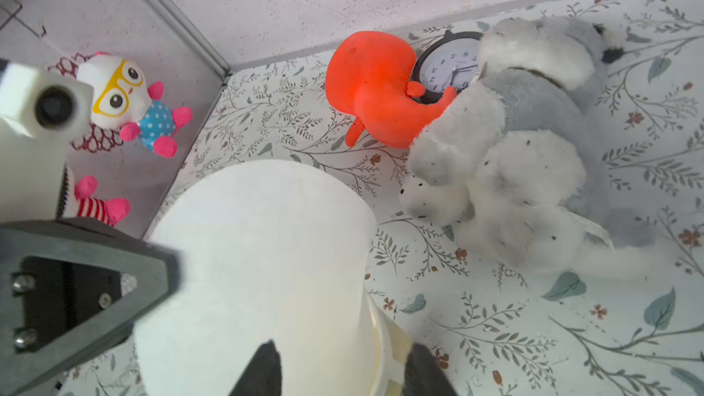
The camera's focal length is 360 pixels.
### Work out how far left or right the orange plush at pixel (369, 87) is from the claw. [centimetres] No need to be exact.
right: 3 centimetres

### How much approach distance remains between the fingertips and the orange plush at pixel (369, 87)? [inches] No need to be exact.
14 inches

